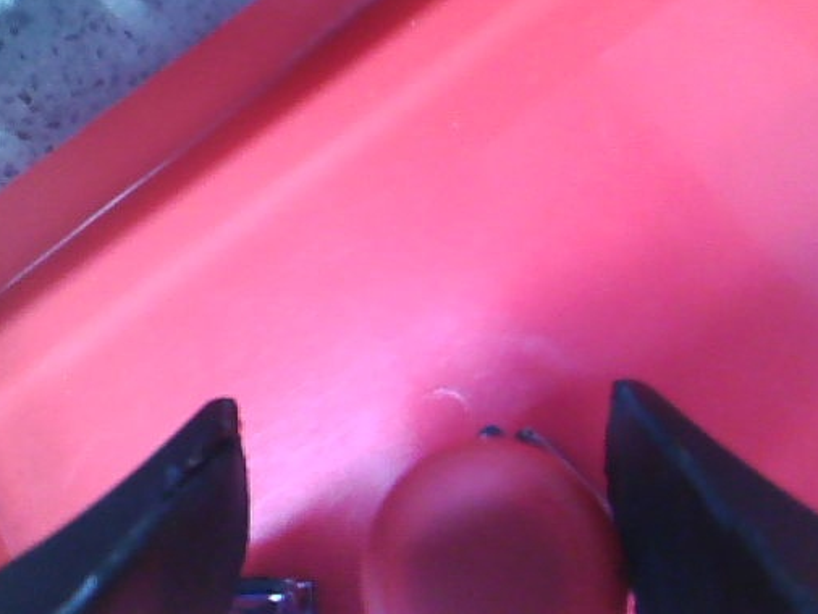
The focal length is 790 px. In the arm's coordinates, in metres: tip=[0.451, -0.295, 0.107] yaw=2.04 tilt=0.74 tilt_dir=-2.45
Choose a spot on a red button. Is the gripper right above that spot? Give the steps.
Red button: pixel (497, 545)
Where the gripper would land: (437, 451)
Error right in the image ≈ 0.009 m
Error up in the image ≈ -0.013 m
Image right, in the arm's axes = (cos(yaw), sin(yaw)) = (cos(2.04), sin(2.04)) = (-0.452, 0.892)
Image up, in the arm's axes = (-sin(yaw), cos(yaw)) = (-0.892, -0.452)
Move = error right × image right + error up × image up = 0.009 × (-0.452, 0.892) + (-0.013) × (-0.892, -0.452) = (0.008, 0.014) m
New position = tip + move = (0.451, -0.295) + (0.008, 0.014) = (0.459, -0.281) m
Length of the move = √(0.008² + 0.014²) = 0.016 m
Lined up (within 0.02 m)? 0.016 < 0.02, so yes
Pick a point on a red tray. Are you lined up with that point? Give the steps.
Red tray: pixel (582, 186)
Where the gripper would land: (437, 451)
Error right in the image ≈ 0.025 m
Error up in the image ≈ 0.070 m
Image right, in the arm's axes = (cos(yaw), sin(yaw)) = (cos(2.04), sin(2.04)) = (-0.452, 0.892)
Image up, in the arm's axes = (-sin(yaw), cos(yaw)) = (-0.892, -0.452)
Move = error right × image right + error up × image up = 0.025 × (-0.452, 0.892) + 0.070 × (-0.892, -0.452) = (-0.074, -0.009) m
New position = tip + move = (0.451, -0.295) + (-0.074, -0.009) = (0.377, -0.304) m
Length of the move = √((-0.074)² + (-0.009)²) = 0.075 m
Lined up (within 0.02 m)? 0.075 ≥ 0.02, so no
